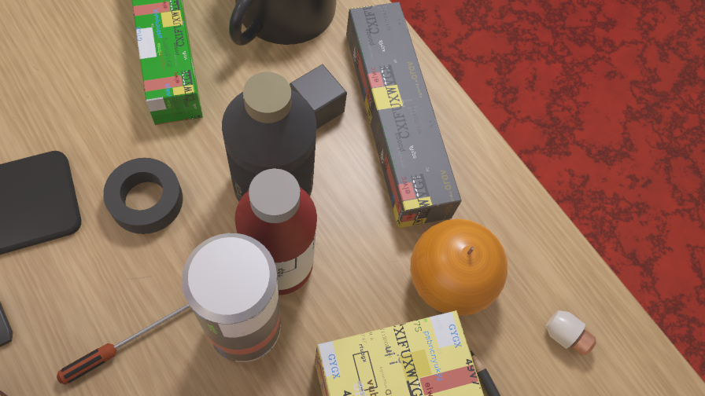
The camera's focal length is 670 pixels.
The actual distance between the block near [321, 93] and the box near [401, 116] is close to 6.8 centimetres.
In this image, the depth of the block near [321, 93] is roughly 54.3 centimetres.
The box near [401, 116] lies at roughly 53.6 centimetres from the camera.
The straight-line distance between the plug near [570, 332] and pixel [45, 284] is 39.0 centimetres.
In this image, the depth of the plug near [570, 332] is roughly 49.3 centimetres.
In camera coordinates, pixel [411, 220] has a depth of 52.7 centimetres.
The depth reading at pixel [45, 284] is 49.8 centimetres.
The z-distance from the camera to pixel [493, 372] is 49.9 centimetres.
